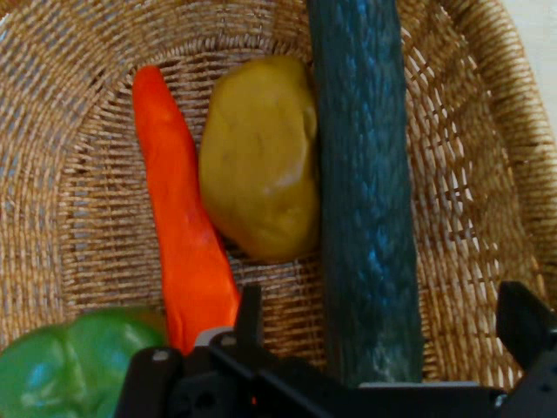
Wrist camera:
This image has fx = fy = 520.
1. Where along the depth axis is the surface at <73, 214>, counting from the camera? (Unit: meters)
approx. 0.274 m
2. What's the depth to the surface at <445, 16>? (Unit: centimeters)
approx. 22.2 cm
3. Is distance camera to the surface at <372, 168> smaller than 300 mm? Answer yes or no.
yes
